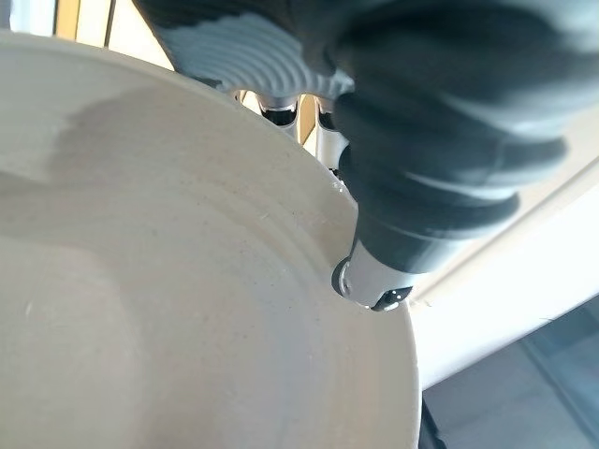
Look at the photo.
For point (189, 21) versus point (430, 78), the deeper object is point (189, 21).
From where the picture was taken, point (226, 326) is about 14.0 cm away.
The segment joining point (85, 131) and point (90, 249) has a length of 5.6 cm.
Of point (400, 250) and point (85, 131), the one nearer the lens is point (400, 250).
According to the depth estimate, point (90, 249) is 13.8 cm from the camera.
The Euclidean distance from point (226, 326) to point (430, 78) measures 12.9 cm.
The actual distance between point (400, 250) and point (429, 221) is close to 1.1 cm.
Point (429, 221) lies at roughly 6.2 cm from the camera.
